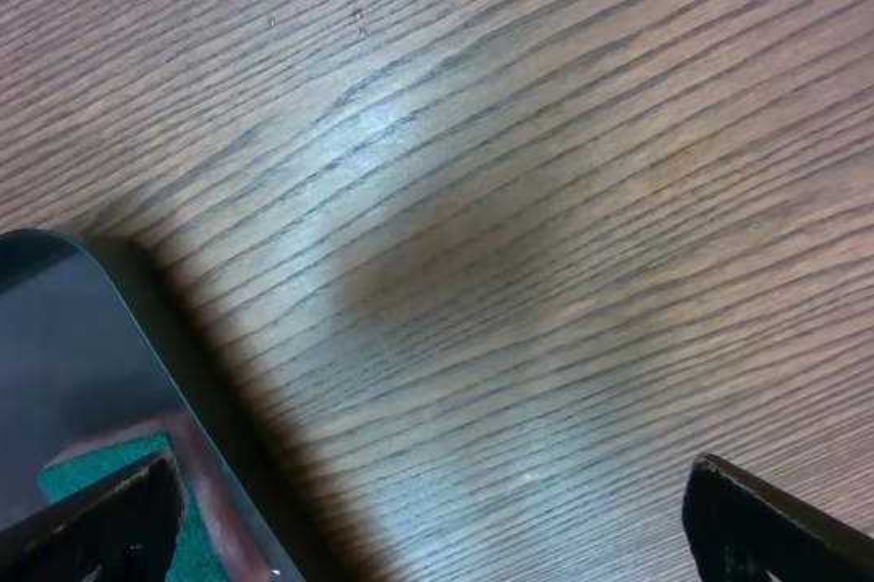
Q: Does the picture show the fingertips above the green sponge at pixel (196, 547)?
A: yes
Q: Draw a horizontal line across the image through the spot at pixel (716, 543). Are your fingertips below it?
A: no
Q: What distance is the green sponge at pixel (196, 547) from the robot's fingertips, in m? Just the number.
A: 0.173
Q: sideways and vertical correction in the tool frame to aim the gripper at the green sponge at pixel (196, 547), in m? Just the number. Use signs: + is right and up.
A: -0.098, -0.117
